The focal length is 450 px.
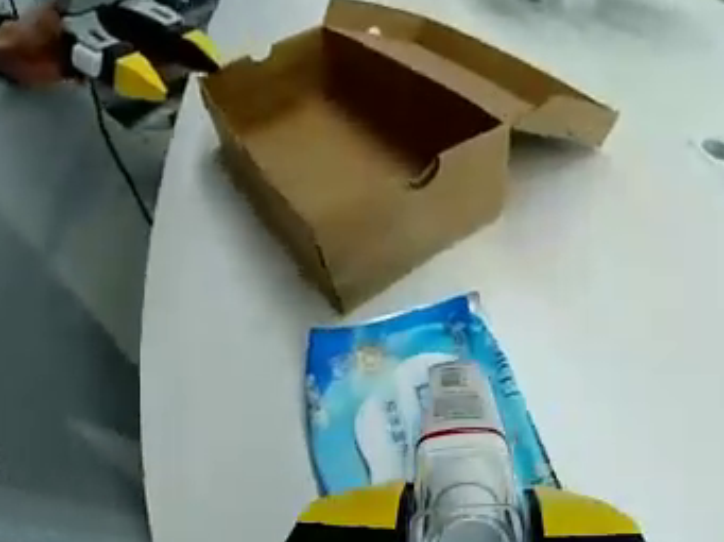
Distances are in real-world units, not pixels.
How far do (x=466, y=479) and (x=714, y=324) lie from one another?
27.7 centimetres

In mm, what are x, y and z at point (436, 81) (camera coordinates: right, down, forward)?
(54, -151, 333)

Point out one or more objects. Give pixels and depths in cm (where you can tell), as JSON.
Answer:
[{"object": "clear plastic bottle", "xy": [461, 453]}, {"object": "box", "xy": [372, 145], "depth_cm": 43.0}, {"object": "blue pack", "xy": [393, 407], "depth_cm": 23.3}]

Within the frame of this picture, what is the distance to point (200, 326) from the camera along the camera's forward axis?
335 millimetres

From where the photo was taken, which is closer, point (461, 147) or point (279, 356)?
point (461, 147)

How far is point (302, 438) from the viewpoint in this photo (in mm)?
267

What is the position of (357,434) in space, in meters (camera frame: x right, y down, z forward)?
(-0.005, 0.086, 0.229)

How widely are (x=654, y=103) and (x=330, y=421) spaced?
498 millimetres

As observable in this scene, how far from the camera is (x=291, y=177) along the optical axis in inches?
16.53

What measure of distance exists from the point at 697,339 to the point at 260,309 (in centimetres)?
32.3

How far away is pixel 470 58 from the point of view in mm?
481

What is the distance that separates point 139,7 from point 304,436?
355 mm

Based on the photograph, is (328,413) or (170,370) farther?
(170,370)

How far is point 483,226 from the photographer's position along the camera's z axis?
0.342 m

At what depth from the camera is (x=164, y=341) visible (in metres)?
0.333

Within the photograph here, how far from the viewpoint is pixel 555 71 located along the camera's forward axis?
19.19 inches

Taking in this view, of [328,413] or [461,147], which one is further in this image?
[461,147]

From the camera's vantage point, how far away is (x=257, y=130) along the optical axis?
487 mm
